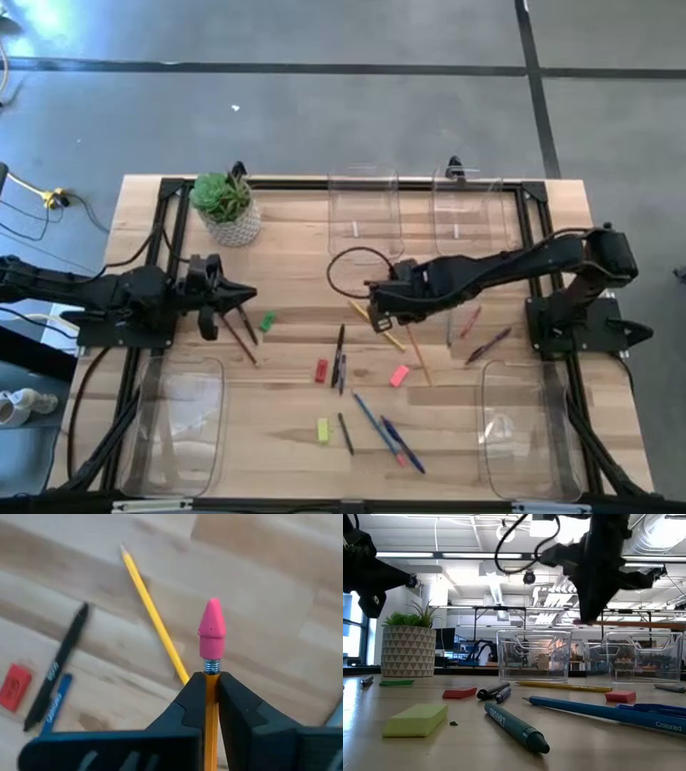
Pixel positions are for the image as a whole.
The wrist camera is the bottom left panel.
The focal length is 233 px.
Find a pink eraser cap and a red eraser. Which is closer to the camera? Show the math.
Pink eraser cap: at (213, 628), depth ≈ 9.5 cm
Red eraser: at (13, 685), depth ≈ 23.4 cm
Depths: 9.5 < 23.4
Closer: pink eraser cap
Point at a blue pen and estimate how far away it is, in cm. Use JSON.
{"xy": [55, 703], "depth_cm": 22.9}
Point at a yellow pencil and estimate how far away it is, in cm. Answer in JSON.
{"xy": [151, 607], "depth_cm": 20.9}
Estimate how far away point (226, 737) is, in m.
0.08
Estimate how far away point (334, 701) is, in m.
0.21
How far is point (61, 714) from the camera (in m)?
0.23
